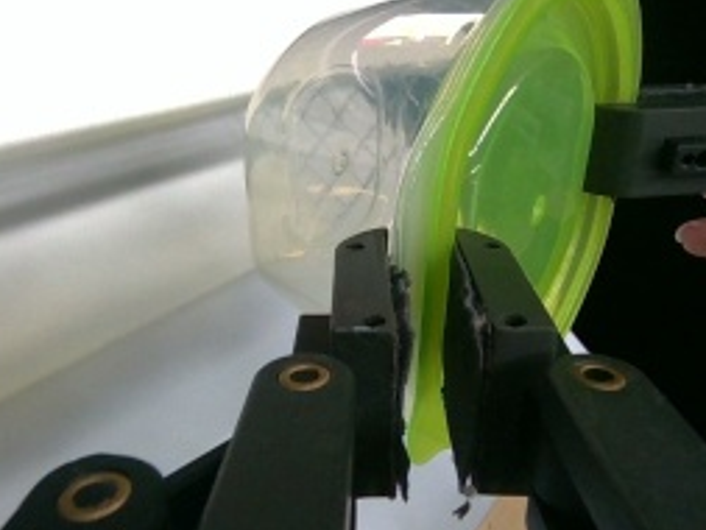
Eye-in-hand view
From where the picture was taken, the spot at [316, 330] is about 89 millimeters away.
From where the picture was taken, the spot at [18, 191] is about 351 millimeters away.
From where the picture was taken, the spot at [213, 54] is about 519 millimeters away.
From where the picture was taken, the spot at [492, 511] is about 439 millimeters away.
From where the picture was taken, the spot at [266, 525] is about 49 millimeters away.
